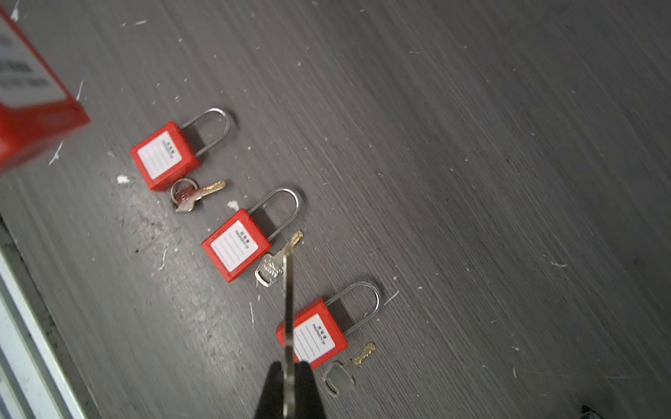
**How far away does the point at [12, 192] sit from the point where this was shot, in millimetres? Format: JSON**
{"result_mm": 236}

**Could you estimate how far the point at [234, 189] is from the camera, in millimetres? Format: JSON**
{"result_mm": 253}

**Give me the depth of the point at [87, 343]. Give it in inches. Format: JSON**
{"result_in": 9.3}

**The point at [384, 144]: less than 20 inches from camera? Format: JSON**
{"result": true}

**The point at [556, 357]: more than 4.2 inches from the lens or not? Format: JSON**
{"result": true}

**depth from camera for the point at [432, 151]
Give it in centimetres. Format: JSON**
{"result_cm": 26.9}

